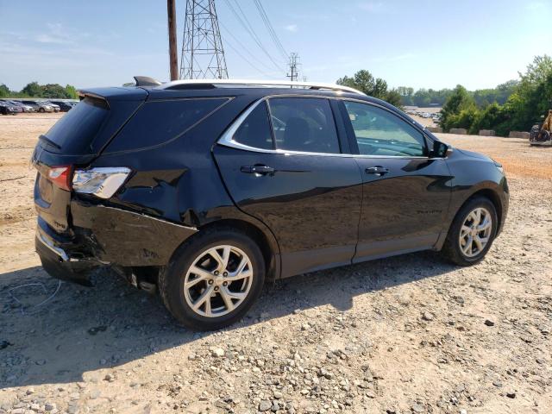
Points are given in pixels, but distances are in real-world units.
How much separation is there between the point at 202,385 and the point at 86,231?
4.18ft

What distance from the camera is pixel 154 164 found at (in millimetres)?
3066

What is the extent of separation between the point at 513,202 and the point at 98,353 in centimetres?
784

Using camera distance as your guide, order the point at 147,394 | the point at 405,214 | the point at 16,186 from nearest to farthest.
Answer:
the point at 147,394 → the point at 405,214 → the point at 16,186

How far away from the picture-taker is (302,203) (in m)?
3.65

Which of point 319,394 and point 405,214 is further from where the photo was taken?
point 405,214

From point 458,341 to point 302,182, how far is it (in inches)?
68.2

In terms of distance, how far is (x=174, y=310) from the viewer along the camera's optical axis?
128 inches

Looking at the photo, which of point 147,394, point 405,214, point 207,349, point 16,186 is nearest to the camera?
point 147,394

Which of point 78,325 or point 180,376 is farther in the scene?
point 78,325

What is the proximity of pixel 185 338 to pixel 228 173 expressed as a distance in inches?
50.4

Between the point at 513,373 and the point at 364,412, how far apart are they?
1195mm

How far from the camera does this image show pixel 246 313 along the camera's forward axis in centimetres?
366

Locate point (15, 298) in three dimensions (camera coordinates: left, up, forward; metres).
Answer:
(2.23, -0.79, 3.83)

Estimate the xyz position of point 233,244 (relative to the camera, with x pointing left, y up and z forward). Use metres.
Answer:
(0.32, -0.28, 3.37)

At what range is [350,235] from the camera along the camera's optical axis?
3.99m

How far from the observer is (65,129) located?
3.31m

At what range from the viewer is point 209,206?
3.20 metres

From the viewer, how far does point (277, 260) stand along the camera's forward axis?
366 cm

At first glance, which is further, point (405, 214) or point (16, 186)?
point (16, 186)

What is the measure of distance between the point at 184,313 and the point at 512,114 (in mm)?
59095

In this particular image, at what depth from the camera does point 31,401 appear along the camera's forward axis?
2.61 meters

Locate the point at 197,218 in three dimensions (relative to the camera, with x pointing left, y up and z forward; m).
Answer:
(0.56, -0.08, 3.17)
